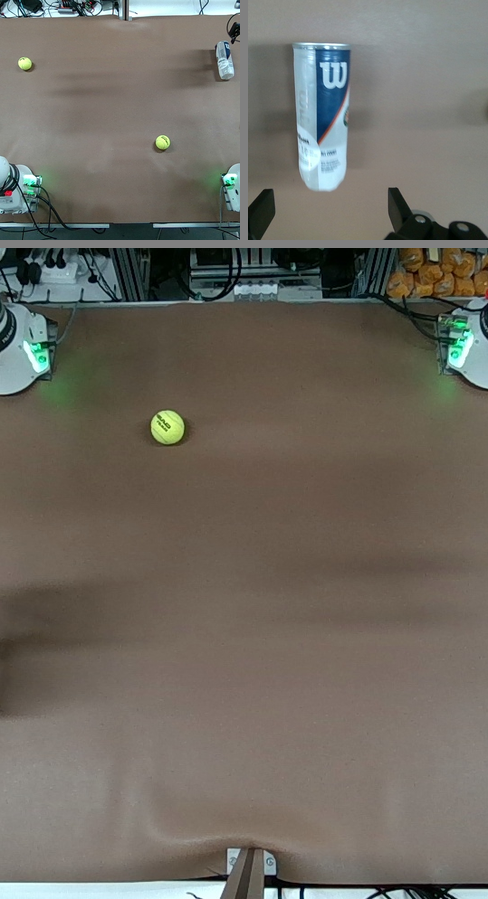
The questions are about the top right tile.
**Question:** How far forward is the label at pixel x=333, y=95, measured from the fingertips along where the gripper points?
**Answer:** 7.6 centimetres

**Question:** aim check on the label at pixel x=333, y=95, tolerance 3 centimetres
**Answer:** No

